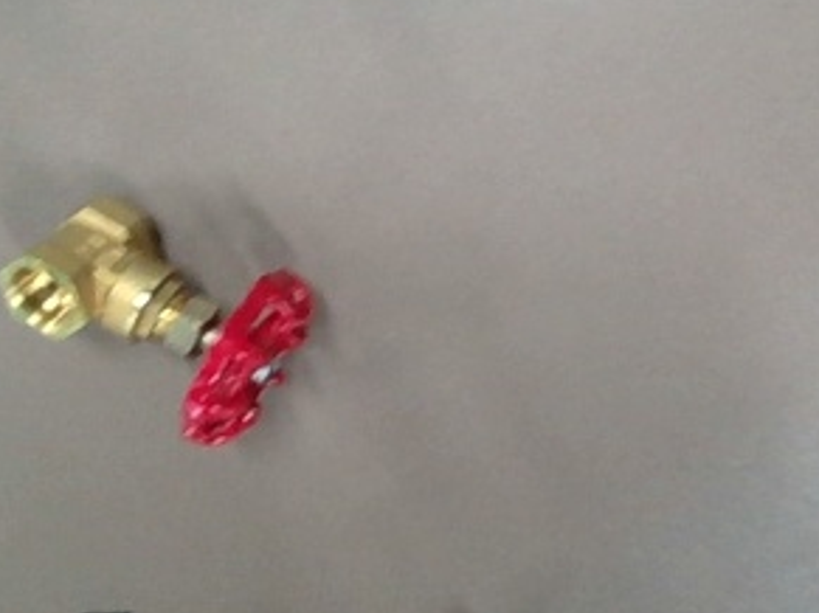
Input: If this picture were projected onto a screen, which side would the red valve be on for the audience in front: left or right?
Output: Left.
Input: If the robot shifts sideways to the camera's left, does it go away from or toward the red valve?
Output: Toward.
